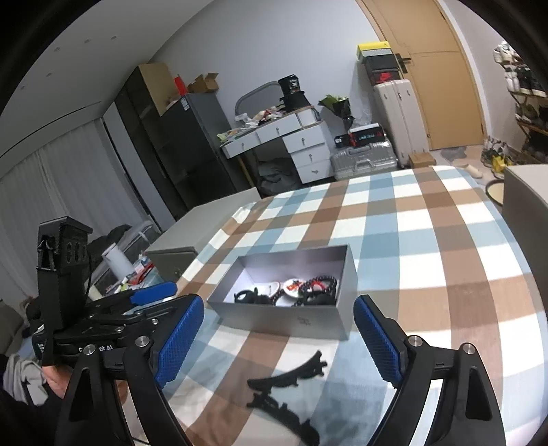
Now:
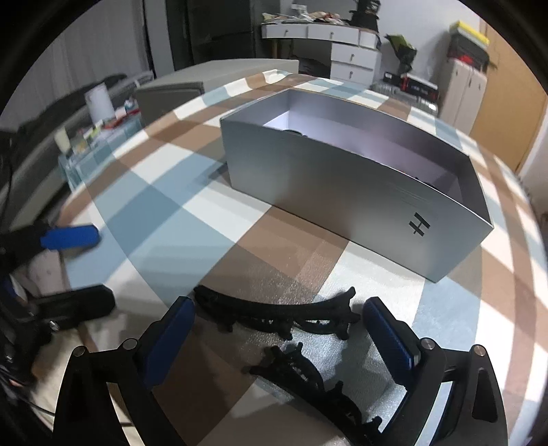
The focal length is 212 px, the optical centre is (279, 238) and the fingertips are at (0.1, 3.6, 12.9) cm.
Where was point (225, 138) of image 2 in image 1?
[213, 309]
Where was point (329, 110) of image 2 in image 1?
[267, 260]
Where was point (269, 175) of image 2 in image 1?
[243, 320]
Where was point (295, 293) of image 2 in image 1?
[264, 371]
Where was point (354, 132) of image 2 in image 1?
[284, 268]
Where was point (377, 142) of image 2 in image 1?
[300, 267]
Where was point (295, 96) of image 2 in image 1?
[244, 260]
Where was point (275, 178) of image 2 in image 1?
[246, 320]
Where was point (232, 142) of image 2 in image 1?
[219, 310]
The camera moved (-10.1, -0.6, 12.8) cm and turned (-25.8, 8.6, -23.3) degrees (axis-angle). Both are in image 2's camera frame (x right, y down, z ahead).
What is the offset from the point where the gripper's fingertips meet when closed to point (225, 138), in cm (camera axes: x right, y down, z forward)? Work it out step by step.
Match in image 1: (213, 309)
Lens distortion: too large to triangulate
Depth ≈ 13.2 cm
Right of the camera ≈ -3.8 cm
Down from the camera ≈ -6.9 cm
From the fingertips = (right, down, depth) - fingertips = (-3.8, -6.9, 13.2) - (0.1, 3.6, 12.9) = (-3.9, -10.5, 0.3) cm
Between the fingers? no
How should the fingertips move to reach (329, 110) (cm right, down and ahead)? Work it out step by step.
Match in image 1: (267, 260)
Lens distortion: too large to triangulate
Depth ≈ 16.6 cm
Right of the camera ≈ 4.6 cm
Down from the camera ≈ -11.8 cm
From the fingertips = (right, down, depth) - fingertips = (4.6, -11.8, 16.6) - (0.1, 3.6, 12.9) = (4.5, -15.4, 3.7) cm
Between the fingers? no
